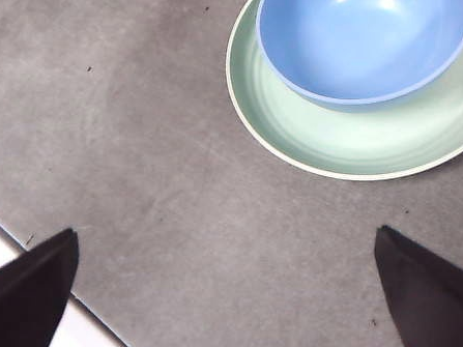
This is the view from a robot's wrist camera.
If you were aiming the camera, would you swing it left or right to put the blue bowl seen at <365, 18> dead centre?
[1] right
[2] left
1
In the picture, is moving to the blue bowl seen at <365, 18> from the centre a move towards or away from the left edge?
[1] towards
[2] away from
2
